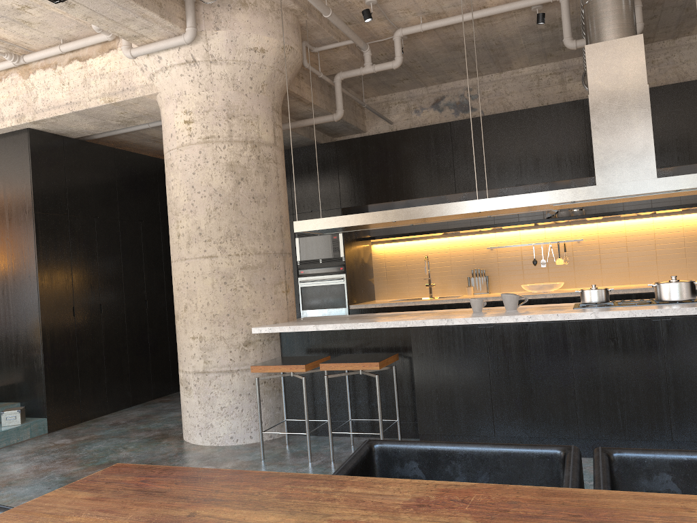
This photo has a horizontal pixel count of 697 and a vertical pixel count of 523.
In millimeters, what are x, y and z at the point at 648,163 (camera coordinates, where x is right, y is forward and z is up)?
(2015, 4057, 661)

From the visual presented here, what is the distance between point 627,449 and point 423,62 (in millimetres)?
6230

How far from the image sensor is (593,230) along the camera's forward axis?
24.3ft

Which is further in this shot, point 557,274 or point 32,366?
point 557,274

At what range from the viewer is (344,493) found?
4.95ft

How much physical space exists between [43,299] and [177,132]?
7.64 ft

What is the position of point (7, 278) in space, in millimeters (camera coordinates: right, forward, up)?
(-3449, 6098, -175)

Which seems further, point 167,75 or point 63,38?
point 63,38

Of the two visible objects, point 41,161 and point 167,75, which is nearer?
point 167,75

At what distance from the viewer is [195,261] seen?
503 cm

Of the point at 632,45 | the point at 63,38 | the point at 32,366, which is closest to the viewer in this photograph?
the point at 632,45

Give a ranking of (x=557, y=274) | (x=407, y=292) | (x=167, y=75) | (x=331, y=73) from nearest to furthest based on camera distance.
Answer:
(x=167, y=75) → (x=331, y=73) → (x=557, y=274) → (x=407, y=292)

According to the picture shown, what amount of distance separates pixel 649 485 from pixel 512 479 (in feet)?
1.23

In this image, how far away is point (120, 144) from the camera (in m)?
7.47

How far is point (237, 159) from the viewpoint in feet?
16.5

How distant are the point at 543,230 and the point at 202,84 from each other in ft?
15.2

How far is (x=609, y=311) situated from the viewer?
12.7ft

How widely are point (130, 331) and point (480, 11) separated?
5135 mm

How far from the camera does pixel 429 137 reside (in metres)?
7.14

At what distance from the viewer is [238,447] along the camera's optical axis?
4.85m

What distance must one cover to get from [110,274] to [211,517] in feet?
19.5

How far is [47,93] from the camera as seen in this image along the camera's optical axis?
5700mm

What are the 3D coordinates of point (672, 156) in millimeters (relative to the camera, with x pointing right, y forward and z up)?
(3316, 6184, 1070)
